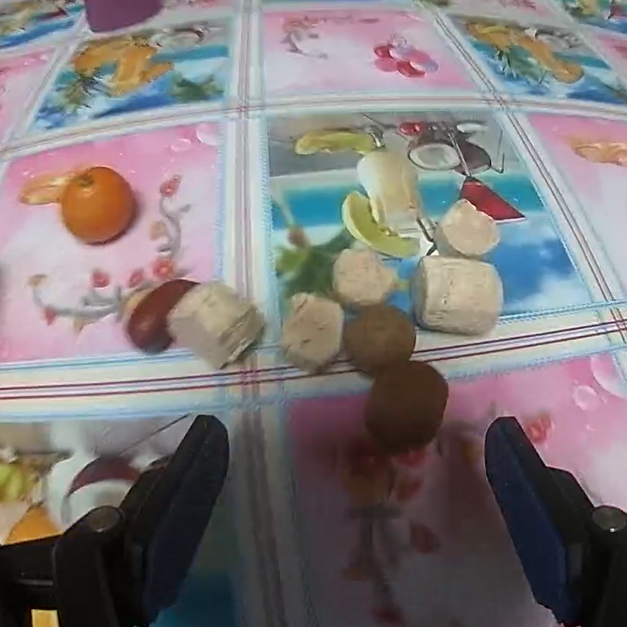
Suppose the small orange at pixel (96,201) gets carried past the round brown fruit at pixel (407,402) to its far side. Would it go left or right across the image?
right

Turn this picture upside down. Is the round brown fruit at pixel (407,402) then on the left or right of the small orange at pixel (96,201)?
left

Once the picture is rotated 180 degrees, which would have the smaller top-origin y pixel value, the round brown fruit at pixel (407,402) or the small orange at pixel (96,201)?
the round brown fruit

